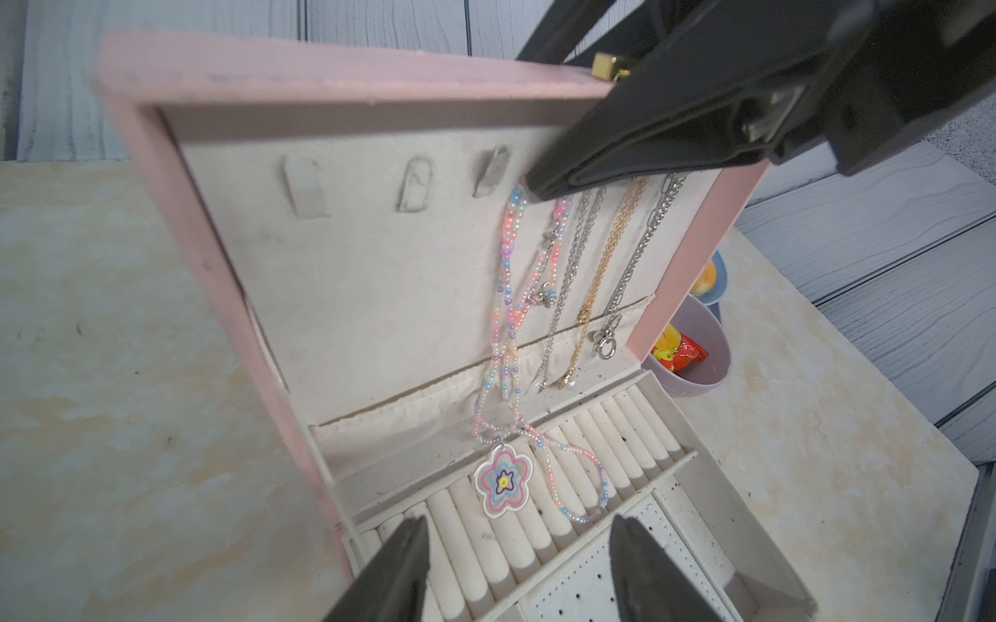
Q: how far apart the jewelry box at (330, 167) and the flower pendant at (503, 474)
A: 16.7 centimetres
